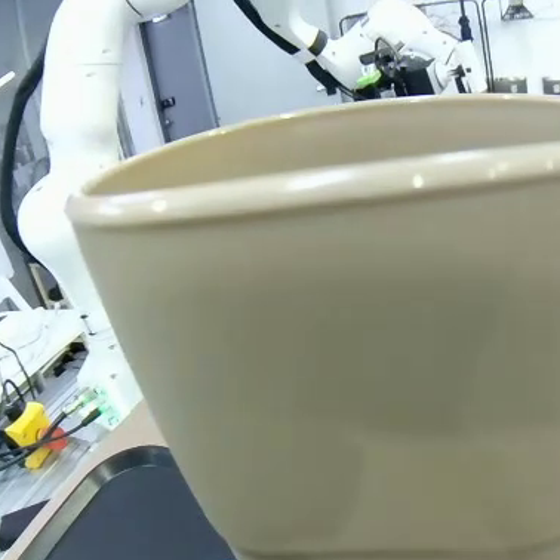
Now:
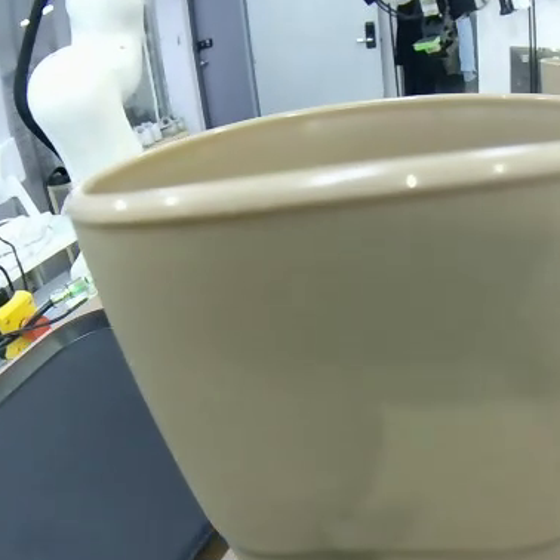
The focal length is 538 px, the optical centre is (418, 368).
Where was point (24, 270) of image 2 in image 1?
[28, 374]
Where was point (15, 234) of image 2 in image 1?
[12, 334]
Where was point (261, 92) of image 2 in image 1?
hidden
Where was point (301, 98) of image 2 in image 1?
hidden
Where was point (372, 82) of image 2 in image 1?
hidden
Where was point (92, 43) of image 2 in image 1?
[73, 167]
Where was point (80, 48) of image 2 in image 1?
[62, 174]
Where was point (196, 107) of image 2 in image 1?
hidden
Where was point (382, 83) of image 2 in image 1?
hidden
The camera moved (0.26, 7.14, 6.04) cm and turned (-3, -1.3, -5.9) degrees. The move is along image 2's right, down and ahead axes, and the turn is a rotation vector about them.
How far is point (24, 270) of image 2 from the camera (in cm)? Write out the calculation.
Same point in image 1: (28, 374)
Lens distortion: too large to triangulate
Estimated depth ≈ 79.6 cm
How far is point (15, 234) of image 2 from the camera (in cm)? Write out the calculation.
Same point in image 1: (12, 334)
Lens distortion: too large to triangulate
Estimated depth ≈ 88.6 cm
